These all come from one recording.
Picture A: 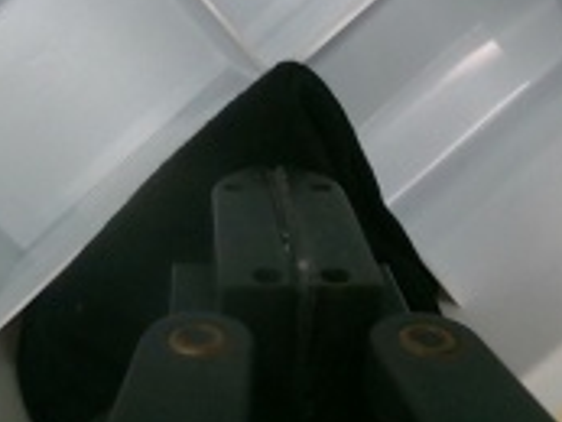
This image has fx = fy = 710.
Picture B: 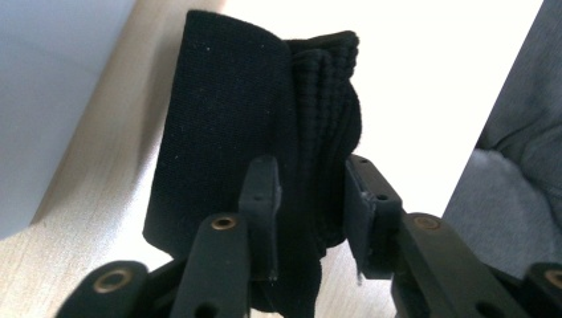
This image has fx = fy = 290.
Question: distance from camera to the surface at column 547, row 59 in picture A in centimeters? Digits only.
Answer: 18.8

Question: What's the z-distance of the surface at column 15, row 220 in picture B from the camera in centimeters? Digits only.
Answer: 10.5

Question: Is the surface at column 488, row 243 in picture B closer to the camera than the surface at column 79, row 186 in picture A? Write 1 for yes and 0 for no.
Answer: 0

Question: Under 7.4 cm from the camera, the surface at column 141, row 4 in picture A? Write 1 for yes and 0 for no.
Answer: 0

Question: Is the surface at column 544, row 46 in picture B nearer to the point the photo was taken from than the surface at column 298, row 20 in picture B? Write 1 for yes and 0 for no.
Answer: 0

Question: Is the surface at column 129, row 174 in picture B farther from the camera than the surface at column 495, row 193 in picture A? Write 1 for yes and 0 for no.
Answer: 0

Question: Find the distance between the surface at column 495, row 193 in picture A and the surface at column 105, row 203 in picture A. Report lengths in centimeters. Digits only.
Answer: 8.8

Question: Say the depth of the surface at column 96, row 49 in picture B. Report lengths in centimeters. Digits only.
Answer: 10.4

